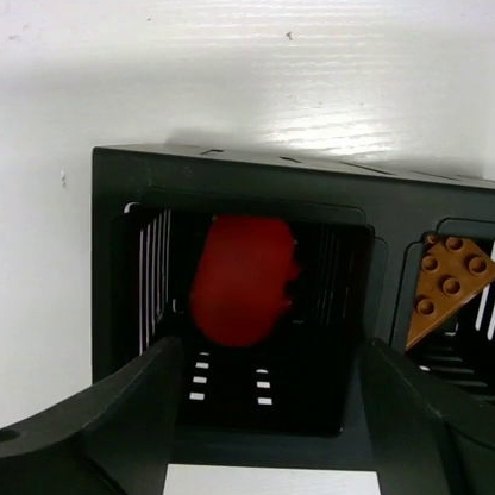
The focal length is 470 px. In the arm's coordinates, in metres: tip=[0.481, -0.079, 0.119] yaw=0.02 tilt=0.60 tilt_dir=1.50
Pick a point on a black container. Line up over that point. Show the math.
Black container: pixel (248, 176)
Where the gripper would land: (263, 295)
Error right in the image ≈ -0.006 m
Error up in the image ≈ 0.052 m
Image right, in the arm's axes = (cos(yaw), sin(yaw)) = (cos(0.02), sin(0.02)) = (1.000, 0.020)
Image up, in the arm's axes = (-sin(yaw), cos(yaw)) = (-0.020, 1.000)
Move = error right × image right + error up × image up = -0.006 × (1.000, 0.020) + 0.052 × (-0.020, 1.000) = (-0.007, 0.052) m
Target = tip + move = (0.481, -0.079) + (-0.007, 0.052) = (0.474, -0.027) m
Distance to move = √((-0.007)² + 0.052²) = 0.052 m
Lined up before moving (within 0.02 m)? 0.052 ≥ 0.02, so no
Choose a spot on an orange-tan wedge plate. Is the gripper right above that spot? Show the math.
Orange-tan wedge plate: pixel (449, 286)
Where the gripper would land: (263, 295)
Error right in the image ≈ 0.094 m
Error up in the image ≈ -0.005 m
Image right, in the arm's axes = (cos(yaw), sin(yaw)) = (cos(0.02), sin(0.02)) = (1.000, 0.020)
Image up, in the arm's axes = (-sin(yaw), cos(yaw)) = (-0.020, 1.000)
Move = error right × image right + error up × image up = 0.094 × (1.000, 0.020) + (-0.005) × (-0.020, 1.000) = (0.094, -0.003) m
Target = tip + move = (0.481, -0.079) + (0.094, -0.003) = (0.575, -0.082) m
Distance to move = √(0.094² + (-0.003)²) = 0.094 m
Lined up (within 0.02 m)? 0.094 ≥ 0.02, so no
